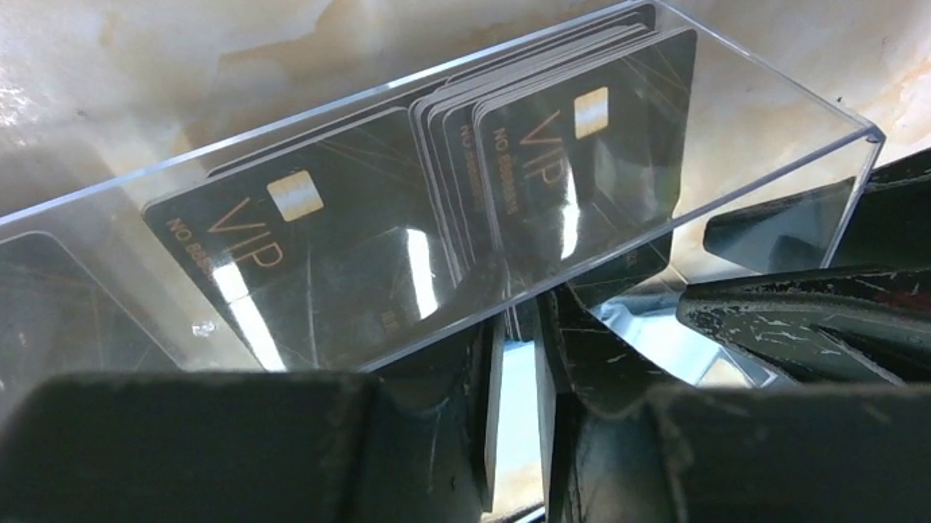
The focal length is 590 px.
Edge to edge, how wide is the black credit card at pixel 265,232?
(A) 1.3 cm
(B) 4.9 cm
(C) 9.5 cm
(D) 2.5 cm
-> (B)
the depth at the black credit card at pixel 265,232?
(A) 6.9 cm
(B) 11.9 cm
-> (B)
